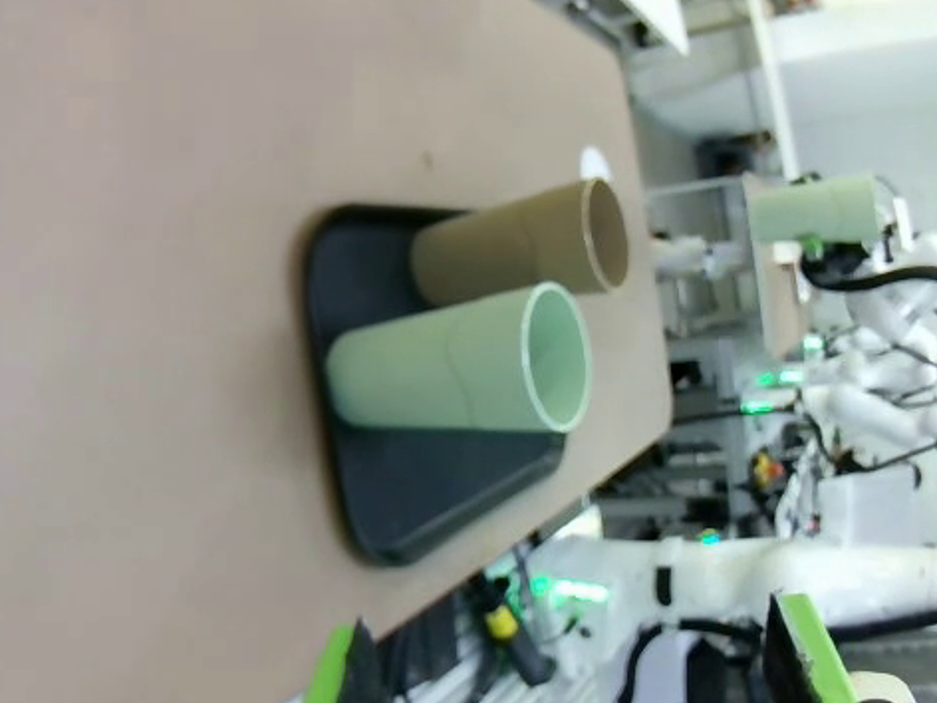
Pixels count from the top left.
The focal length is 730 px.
Edge to edge, how wide is the cups? A rough figure will do. Roughly 7 cm.
Determine the length of the cups. A rough figure will do. Roughly 17 cm.
Please report the distance between the lens and the cups. A rough figure will do. Roughly 41 cm.
